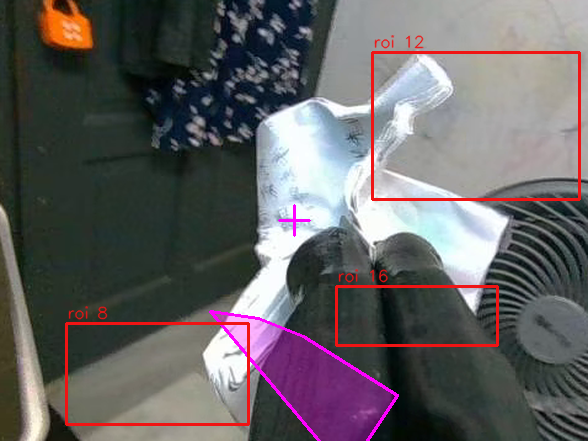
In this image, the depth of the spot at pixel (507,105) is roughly 107 centimetres.
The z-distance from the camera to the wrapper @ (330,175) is 13 centimetres.
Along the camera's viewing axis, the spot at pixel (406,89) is 11 centimetres out.
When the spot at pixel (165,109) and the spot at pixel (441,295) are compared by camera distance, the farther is the spot at pixel (165,109).
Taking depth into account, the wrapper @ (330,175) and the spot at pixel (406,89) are 3 centimetres apart.
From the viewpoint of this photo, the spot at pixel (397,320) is 7 centimetres away.
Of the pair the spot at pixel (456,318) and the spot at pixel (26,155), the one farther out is the spot at pixel (26,155).
